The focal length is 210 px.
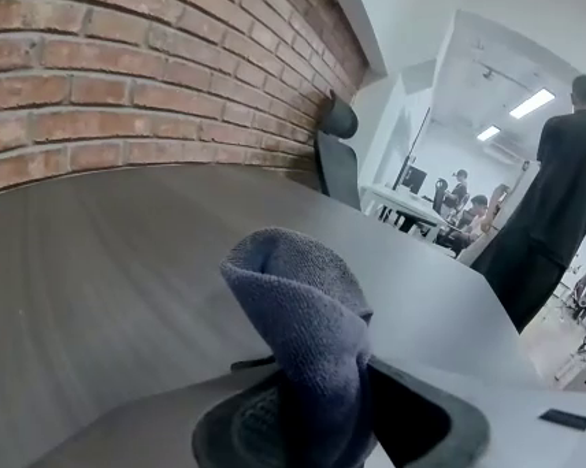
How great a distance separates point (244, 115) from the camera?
58.4 cm

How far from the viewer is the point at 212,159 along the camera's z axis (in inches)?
22.50

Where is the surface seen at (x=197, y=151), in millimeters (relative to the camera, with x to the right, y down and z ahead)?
(-249, -215, 520)

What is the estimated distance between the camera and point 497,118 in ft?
7.748

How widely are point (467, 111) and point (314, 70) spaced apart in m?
4.094

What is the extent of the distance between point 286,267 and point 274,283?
17 millimetres

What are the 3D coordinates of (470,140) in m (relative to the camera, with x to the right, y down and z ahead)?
(3.181, -1.885, 2.869)

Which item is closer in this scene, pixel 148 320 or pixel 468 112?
pixel 148 320

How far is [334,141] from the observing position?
34.79 inches

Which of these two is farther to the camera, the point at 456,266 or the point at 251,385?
the point at 456,266

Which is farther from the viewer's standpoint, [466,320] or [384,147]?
[384,147]

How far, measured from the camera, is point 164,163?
46.0cm

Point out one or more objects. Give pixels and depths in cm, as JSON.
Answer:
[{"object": "cloth", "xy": [300, 351], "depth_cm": 6.8}]

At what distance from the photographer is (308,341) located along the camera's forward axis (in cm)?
6.8

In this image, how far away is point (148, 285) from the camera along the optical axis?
15.3 centimetres

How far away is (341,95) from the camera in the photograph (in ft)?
3.116

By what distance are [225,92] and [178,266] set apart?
508 millimetres

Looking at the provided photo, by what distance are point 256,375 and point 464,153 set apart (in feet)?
14.986
